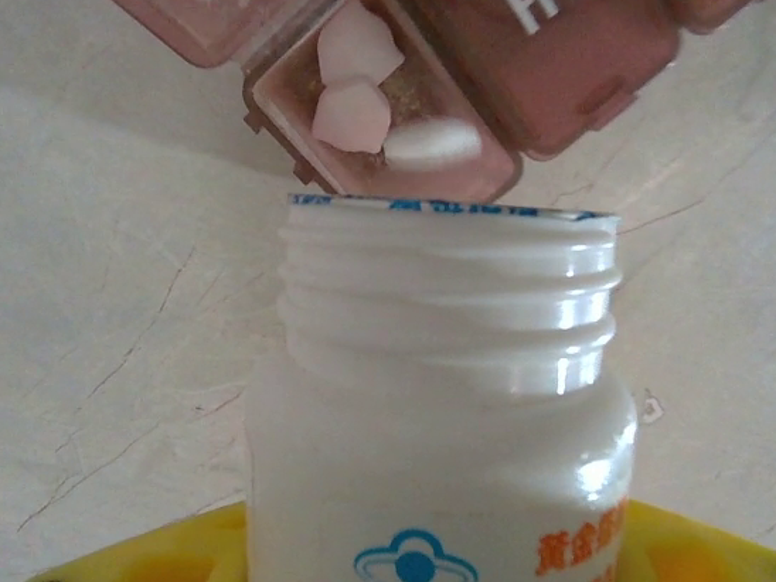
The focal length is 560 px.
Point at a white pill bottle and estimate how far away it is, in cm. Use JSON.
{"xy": [442, 428], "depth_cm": 5.2}
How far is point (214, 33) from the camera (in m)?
0.071
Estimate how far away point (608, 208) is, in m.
0.115
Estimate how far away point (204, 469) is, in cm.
13.3
